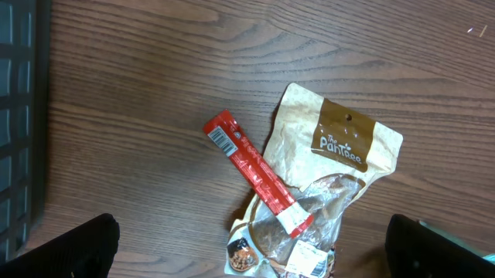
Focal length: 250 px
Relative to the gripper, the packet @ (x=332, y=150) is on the right.
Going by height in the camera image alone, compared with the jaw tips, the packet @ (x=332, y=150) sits higher.
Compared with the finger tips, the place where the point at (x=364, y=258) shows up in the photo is lower.
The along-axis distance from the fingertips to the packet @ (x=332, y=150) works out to 6.3 in.
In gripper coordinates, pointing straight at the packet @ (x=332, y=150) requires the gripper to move down.
